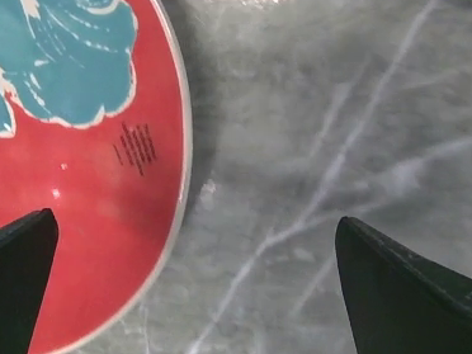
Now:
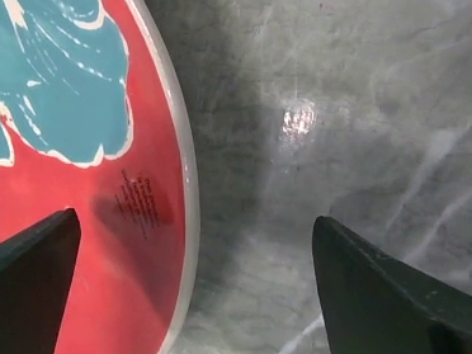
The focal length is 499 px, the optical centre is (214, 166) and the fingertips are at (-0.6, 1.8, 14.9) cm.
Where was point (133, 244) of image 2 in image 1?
[130, 185]
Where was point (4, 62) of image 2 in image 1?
[14, 47]
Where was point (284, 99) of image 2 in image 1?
[235, 70]
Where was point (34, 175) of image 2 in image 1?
[34, 142]
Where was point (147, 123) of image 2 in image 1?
[150, 80]
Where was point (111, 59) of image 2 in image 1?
[119, 34]
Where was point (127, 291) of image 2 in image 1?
[123, 227]
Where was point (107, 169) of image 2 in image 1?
[107, 125]
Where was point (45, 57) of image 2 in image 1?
[54, 40]
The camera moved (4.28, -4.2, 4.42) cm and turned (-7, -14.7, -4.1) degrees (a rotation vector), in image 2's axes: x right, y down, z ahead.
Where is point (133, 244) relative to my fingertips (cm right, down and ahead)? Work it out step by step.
Match in image 1: (130, 185)
Lens distortion: small
With the camera's turn undone = (130, 185) rotated by (7, 14.7, 4.1) degrees = (260, 122)
Disparity in x = 260 - 133 = 127 px
Pixels from centre = 260 - 214 = 46 px
Depth = (focal length * move right - pixels from centre * move ahead) / disparity = (499 * 4.28 - 46 * 4.42) / 127 = (2135.72 - 203.32) / 127 = 1932.4 / 127 = 15.2 cm
Right of the camera = (x - centre x) * depth / focal length = (133 - 214) * 15.2 / 499 = -2.5 cm
Down from the camera = (y - centre y) * depth / focal length = (244 - 166) * 15.2 / 499 = 2.4 cm
From the fingertips = (right, down, depth) - fingertips = (-2.5, 2.4, 15.2) - (-0.6, 1.8, 14.9) = (-1.9, 0.6, 0.3) cm
Between the fingers? yes
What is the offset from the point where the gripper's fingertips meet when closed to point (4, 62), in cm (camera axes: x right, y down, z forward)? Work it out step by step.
Match in image 1: (14, 47)
Lens distortion: small
With the camera's turn undone = (14, 47) rotated by (7, 14.7, 4.1) degrees = (158, -19)
Disparity in x = 158 - 4 = 154 px
Pixels from centre = 158 - 214 = -56 px
Depth = (focal length * move right - pixels from centre * move ahead) / disparity = (499 * 4.28 - (-56) * 4.42) / 154 = (2135.72 - (-247.52)) / 154 = 2383.24 / 154 = 15.5 cm
Right of the camera = (x - centre x) * depth / focal length = (4 - 214) * 15.5 / 499 = -6.5 cm
Down from the camera = (y - centre y) * depth / focal length = (62 - 166) * 15.5 / 499 = -3.2 cm
From the fingertips = (right, down, depth) - fingertips = (-6.5, -3.2, 15.5) - (-0.6, 1.8, 14.9) = (-5.9, -5.0, 0.6) cm
Between the fingers? no
